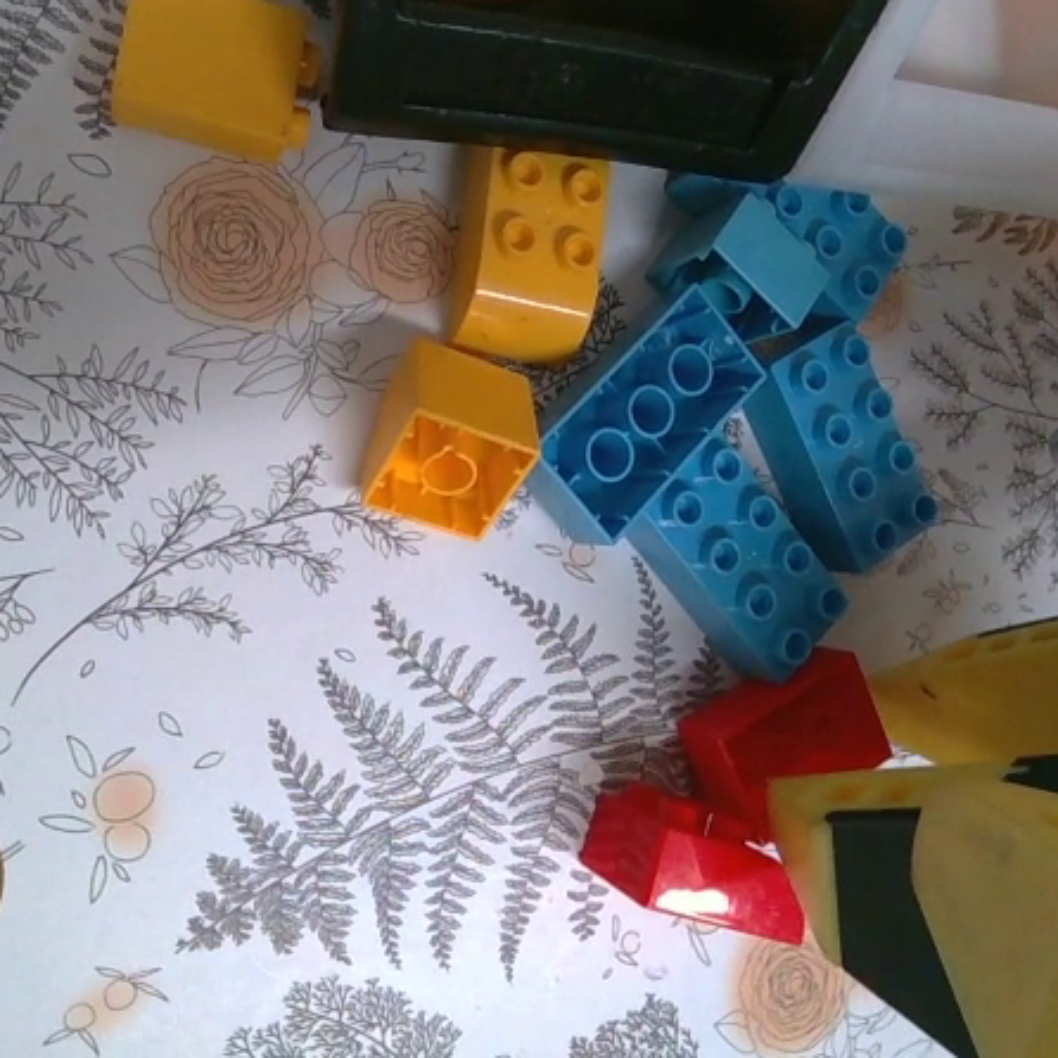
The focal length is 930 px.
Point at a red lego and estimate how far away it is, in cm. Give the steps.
Pixel: (817, 724)
Opposite edges: (704, 792), (866, 690)
Size in pixels = √((866 − 704)² + (792 − 690)²) = 191 px
Physical size ≈ 5.1 cm
Distance from the camera = focal length × physical size ÷ size in pixels = 930 × 5.1 ÷ 191 = 24.8 cm
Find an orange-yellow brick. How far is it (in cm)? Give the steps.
Pixel: (532, 217)
Opposite edges: (516, 357), (542, 154)
Size in pixels = √((542 − 516)² + (357 − 154)²) = 205 px
Physical size ≈ 4.8 cm
Distance from the camera = focal length × physical size ÷ size in pixels = 930 × 4.8 ÷ 205 = 21.8 cm
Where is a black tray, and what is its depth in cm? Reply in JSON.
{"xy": [705, 74], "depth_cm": 21.1}
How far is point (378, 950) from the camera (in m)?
0.222
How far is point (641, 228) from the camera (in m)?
0.254
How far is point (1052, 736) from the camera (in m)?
0.237
